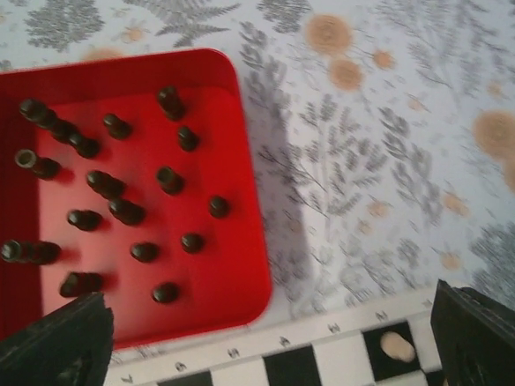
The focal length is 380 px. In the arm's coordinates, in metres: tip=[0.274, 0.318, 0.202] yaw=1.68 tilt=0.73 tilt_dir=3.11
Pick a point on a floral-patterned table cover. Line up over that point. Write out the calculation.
Floral-patterned table cover: pixel (441, 79)
Going straight down, the gripper lands at: (253, 295)
Error right in the image ≈ 0.163 m
Error up in the image ≈ 0.182 m
Image right, in the arm's axes = (cos(yaw), sin(yaw)) = (cos(1.68), sin(1.68)) = (-0.109, 0.994)
Image up, in the arm's axes = (-sin(yaw), cos(yaw)) = (-0.994, -0.109)
Move = error right × image right + error up × image up = 0.163 × (-0.109, 0.994) + 0.182 × (-0.994, -0.109) = (-0.199, 0.142) m
Goal = tip + move = (0.274, 0.318) + (-0.199, 0.142) = (0.075, 0.460) m
Length of the move = √((-0.199)² + 0.142²) = 0.244 m
Lined up to begin with (within 0.02 m)? 0.244 ≥ 0.02, so no
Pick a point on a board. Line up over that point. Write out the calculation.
Board: pixel (319, 351)
Going straight down, the gripper lands at: (253, 295)
Error right in the image ≈ 0.048 m
Error up in the image ≈ -0.038 m
Image right, in the arm's axes = (cos(yaw), sin(yaw)) = (cos(1.68), sin(1.68)) = (-0.109, 0.994)
Image up, in the arm's axes = (-sin(yaw), cos(yaw)) = (-0.994, -0.109)
Move = error right × image right + error up × image up = 0.048 × (-0.109, 0.994) + (-0.038) × (-0.994, -0.109) = (0.033, 0.052) m
Goal = tip + move = (0.274, 0.318) + (0.033, 0.052) = (0.307, 0.370) m
Length of the move = √(0.033² + 0.052²) = 0.062 m
Lined up to begin with (within 0.02 m)? 0.062 ≥ 0.02, so no
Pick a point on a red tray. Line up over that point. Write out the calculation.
Red tray: pixel (8, 205)
Going straight down, the gripper lands at: (253, 295)
Error right in the image ≈ -0.182 m
Error up in the image ≈ 0.063 m
Image right, in the arm's axes = (cos(yaw), sin(yaw)) = (cos(1.68), sin(1.68)) = (-0.109, 0.994)
Image up, in the arm's axes = (-sin(yaw), cos(yaw)) = (-0.994, -0.109)
Move = error right × image right + error up × image up = -0.182 × (-0.109, 0.994) + 0.063 × (-0.994, -0.109) = (-0.043, -0.188) m
Goal = tip + move = (0.274, 0.318) + (-0.043, -0.188) = (0.231, 0.130) m
Length of the move = √((-0.043)² + (-0.188)²) = 0.193 m
Lined up to begin with (within 0.02 m)? 0.193 ≥ 0.02, so no
